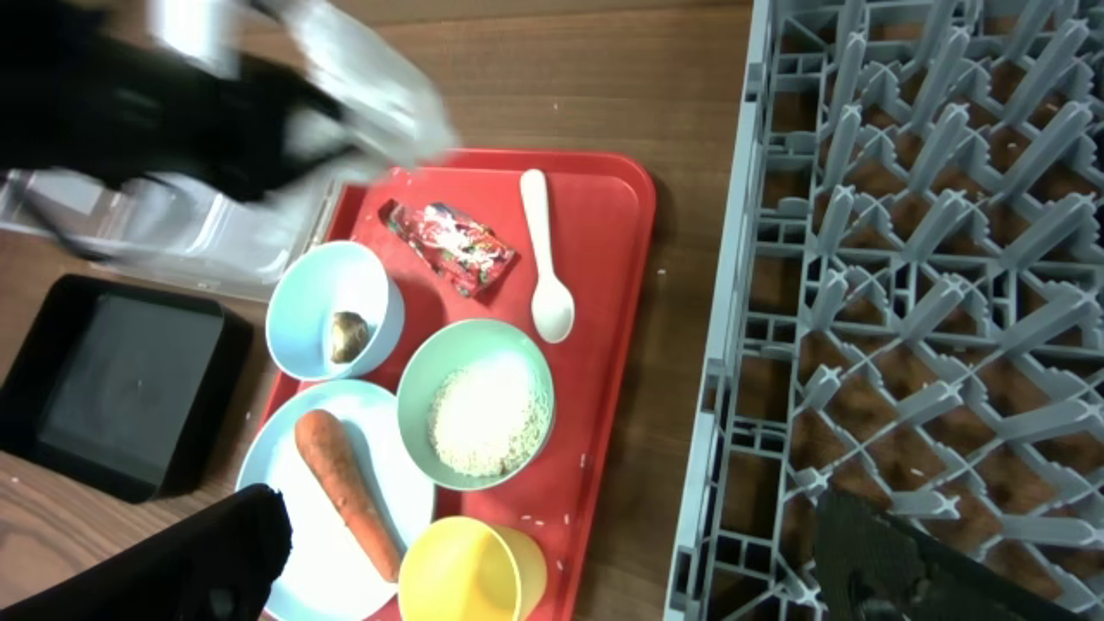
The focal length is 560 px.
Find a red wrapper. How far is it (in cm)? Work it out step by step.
Position in the image: (470, 257)
Edge pixels: (425, 260), (467, 214)
Apparent span = √((467 − 425)² + (260 − 214)²) = 62 px
Actual span ≈ 5.4 cm
Depth = focal length × actual span ÷ apparent span = 560 × 5.4 ÷ 62 = 48.8 cm
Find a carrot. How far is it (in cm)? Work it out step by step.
Position in the image: (323, 445)
Edge pixels: (307, 413), (392, 582)
Apparent span = √((392 − 307)² + (582 − 413)²) = 189 px
Actual span ≈ 14.2 cm
Depth = focal length × actual span ÷ apparent span = 560 × 14.2 ÷ 189 = 42.1 cm
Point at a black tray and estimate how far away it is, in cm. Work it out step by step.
Position in the image: (116, 390)
Edge pixels: (81, 481), (156, 290)
Apparent span = √((156 − 81)² + (481 − 290)²) = 205 px
Actual span ≈ 19.4 cm
Depth = focal length × actual span ÷ apparent span = 560 × 19.4 ÷ 205 = 53.0 cm
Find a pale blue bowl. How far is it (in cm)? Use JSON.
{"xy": [335, 282], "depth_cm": 48.0}
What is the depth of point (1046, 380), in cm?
30.8
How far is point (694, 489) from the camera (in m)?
0.27
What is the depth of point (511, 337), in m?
0.40
